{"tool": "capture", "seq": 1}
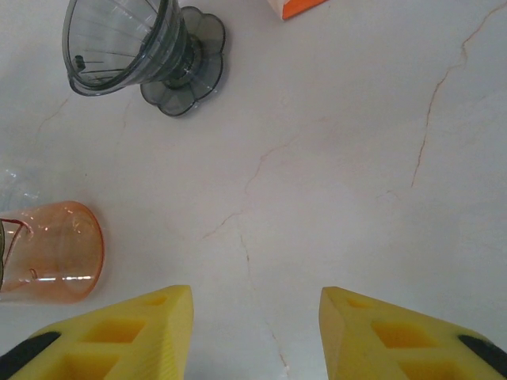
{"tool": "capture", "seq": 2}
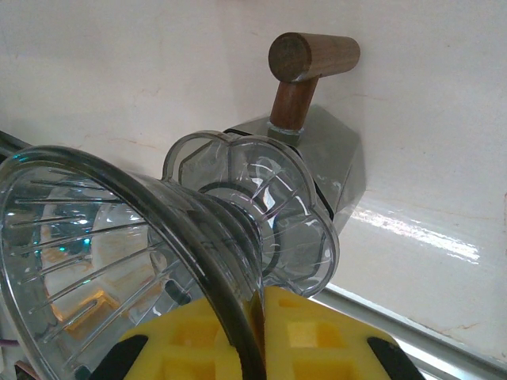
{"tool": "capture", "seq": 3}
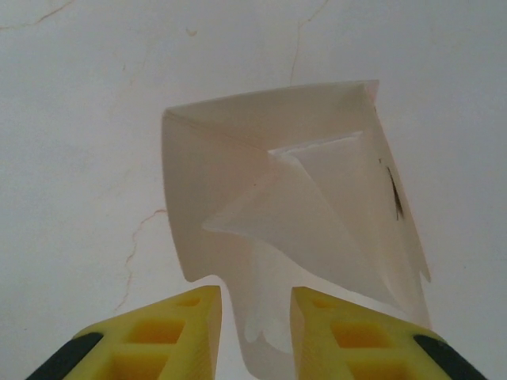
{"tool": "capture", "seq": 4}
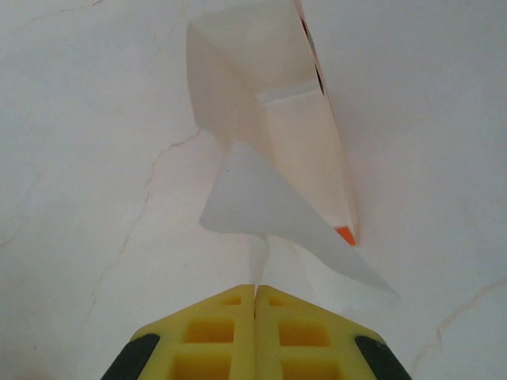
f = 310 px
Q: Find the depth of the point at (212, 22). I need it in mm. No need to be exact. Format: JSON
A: {"value_mm": 154}
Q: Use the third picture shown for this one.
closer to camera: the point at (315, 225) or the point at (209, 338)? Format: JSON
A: {"value": "point at (209, 338)"}
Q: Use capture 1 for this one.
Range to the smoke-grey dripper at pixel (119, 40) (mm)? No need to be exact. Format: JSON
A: {"value_mm": 249}
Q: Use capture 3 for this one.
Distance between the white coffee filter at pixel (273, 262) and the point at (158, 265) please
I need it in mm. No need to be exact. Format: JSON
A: {"value_mm": 81}
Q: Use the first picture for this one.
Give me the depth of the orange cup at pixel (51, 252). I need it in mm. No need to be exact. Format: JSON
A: {"value_mm": 270}
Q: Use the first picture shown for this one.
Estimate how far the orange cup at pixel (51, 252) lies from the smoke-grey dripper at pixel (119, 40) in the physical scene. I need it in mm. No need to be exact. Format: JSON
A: {"value_mm": 189}
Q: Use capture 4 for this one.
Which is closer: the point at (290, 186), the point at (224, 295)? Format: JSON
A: {"value": "point at (224, 295)"}
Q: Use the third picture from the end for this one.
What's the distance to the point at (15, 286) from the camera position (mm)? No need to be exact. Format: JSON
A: {"value_mm": 111}
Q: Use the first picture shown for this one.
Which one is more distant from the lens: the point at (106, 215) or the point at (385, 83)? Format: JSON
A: {"value": "point at (106, 215)"}
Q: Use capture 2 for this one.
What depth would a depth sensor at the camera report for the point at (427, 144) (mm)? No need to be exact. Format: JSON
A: {"value_mm": 192}
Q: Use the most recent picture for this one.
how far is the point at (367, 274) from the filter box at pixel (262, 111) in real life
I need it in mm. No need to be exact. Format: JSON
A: {"value_mm": 156}
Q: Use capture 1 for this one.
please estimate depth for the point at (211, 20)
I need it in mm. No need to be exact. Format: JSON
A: {"value_mm": 258}
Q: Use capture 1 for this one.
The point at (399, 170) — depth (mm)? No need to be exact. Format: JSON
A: {"value_mm": 191}
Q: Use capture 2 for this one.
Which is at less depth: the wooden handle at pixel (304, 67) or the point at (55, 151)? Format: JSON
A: {"value": "point at (55, 151)"}
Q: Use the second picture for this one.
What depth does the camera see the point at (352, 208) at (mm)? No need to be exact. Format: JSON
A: {"value_mm": 226}
